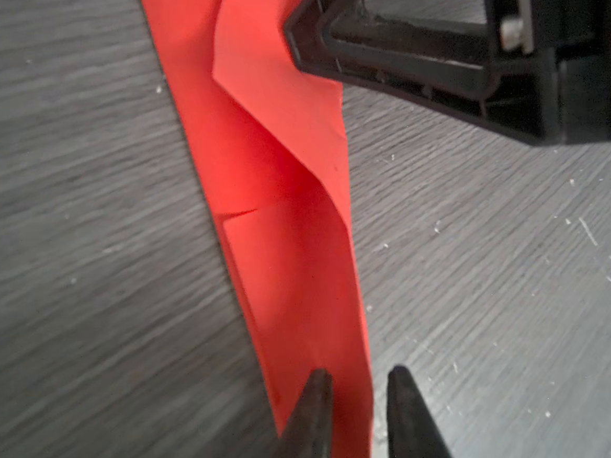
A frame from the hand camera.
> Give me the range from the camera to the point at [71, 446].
0.093m.
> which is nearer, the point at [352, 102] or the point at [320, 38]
The point at [320, 38].
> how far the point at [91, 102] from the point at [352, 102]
0.080m.
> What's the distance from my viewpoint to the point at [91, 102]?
0.101m.
